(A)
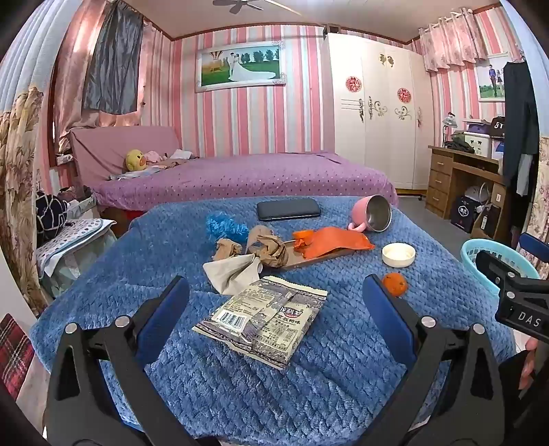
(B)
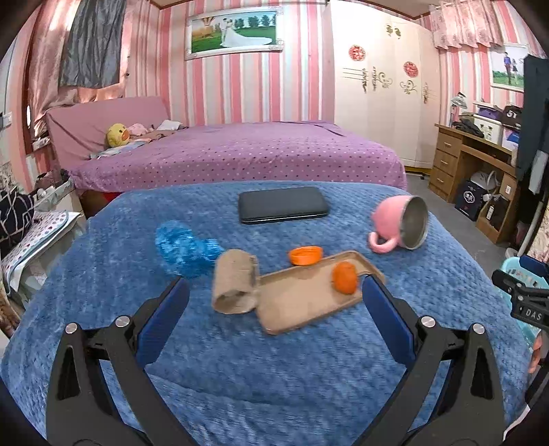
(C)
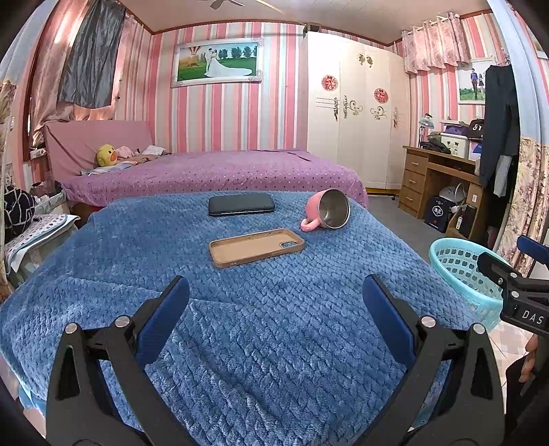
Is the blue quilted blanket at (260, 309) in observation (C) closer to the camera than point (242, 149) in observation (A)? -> Yes
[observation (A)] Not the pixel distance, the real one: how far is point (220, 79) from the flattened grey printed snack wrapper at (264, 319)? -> 330 cm
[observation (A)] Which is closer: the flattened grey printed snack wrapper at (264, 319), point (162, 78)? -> The flattened grey printed snack wrapper at (264, 319)
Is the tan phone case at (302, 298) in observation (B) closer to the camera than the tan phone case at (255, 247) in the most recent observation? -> Yes
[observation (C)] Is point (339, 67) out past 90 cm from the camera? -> Yes
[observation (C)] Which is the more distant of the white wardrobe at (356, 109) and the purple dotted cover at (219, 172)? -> The white wardrobe
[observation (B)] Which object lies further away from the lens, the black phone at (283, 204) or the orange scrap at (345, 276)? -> The black phone
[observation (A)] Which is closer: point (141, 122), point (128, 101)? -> Point (128, 101)
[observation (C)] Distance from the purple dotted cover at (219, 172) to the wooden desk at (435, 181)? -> 208 cm
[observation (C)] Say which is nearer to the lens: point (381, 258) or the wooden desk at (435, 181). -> Point (381, 258)
